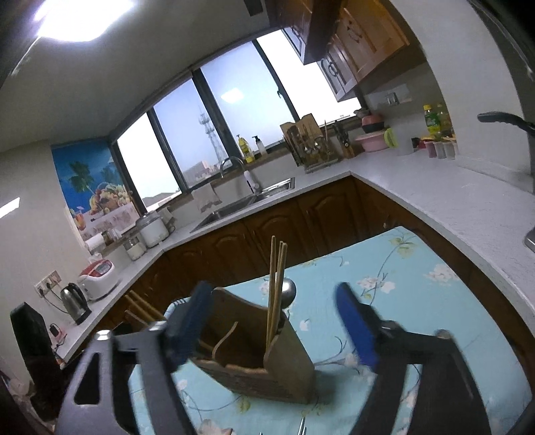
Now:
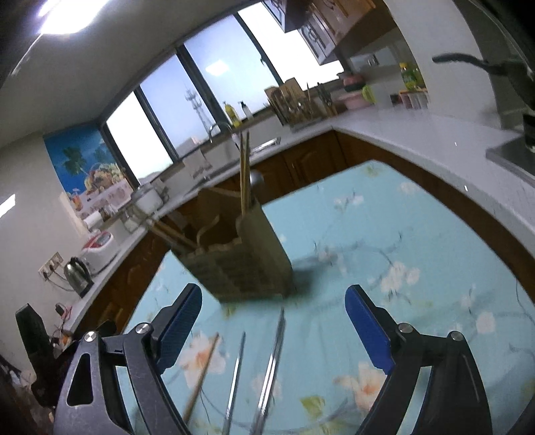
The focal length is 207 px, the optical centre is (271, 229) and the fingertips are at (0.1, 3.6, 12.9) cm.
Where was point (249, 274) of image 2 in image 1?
[270, 389]
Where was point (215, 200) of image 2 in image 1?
[231, 302]
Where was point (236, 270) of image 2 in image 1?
[257, 384]
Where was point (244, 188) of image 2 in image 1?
[273, 312]
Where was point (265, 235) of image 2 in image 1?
[293, 358]
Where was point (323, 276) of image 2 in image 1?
[349, 384]
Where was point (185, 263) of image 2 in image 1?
[196, 362]
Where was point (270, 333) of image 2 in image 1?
out of view
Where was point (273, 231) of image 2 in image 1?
[302, 348]
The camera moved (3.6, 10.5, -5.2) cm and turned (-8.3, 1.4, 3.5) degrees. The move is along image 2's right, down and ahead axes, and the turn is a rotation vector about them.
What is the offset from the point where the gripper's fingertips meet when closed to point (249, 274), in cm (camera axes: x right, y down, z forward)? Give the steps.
Same point in image 1: (270, 389)
Lens distortion: too large to triangulate
Depth ≈ 28.1 cm
Right of the camera = (x − centre x) × depth ÷ focal length = (249 − 271) × 28.1 ÷ 207 = -3.0 cm
Down from the camera = (y − centre y) × depth ÷ focal length = (274 − 229) × 28.1 ÷ 207 = 6.1 cm
From the fingertips = (right, down, depth) − fingertips = (-3.0, 6.1, 28.1) − (0.1, 3.6, 12.9) = (-3.1, 2.5, 15.2) cm
Would the fingertips close on that exact spot? no
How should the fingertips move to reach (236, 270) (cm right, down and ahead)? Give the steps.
Same point in image 1: (257, 384)
Lens distortion: too large to triangulate
Depth ≈ 28.2 cm
Right of the camera ≈ -4.9 cm
Down from the camera ≈ 5.7 cm
From the fingertips = (right, down, depth) − fingertips = (-4.9, 5.7, 28.2) − (0.1, 3.6, 12.9) = (-5.0, 2.1, 15.3) cm
Would the fingertips close on that exact spot? no
